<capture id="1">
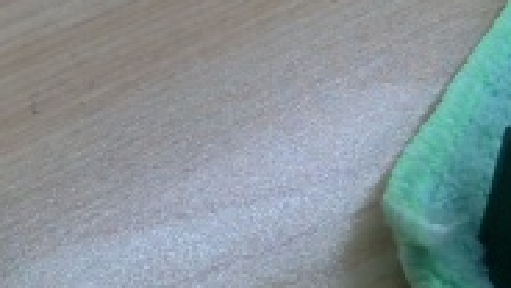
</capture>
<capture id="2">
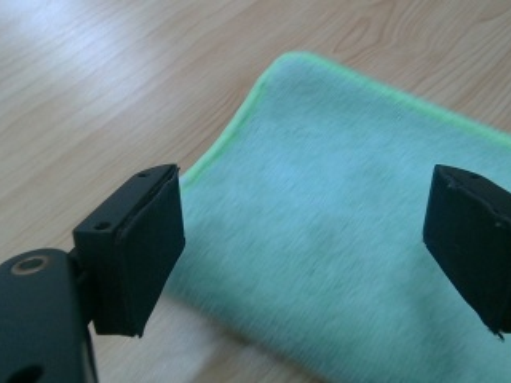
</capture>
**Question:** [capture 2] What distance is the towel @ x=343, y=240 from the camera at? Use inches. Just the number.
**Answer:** 5.4

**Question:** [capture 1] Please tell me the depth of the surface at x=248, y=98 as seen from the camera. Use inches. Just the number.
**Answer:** 4.4

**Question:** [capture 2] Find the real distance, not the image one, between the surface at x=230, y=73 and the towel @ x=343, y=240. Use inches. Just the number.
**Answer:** 4.2

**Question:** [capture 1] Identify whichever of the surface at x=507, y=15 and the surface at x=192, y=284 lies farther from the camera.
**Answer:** surface at x=507, y=15

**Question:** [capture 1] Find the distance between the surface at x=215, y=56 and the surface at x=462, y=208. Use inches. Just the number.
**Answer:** 2.0

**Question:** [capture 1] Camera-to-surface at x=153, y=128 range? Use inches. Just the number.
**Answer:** 4.2

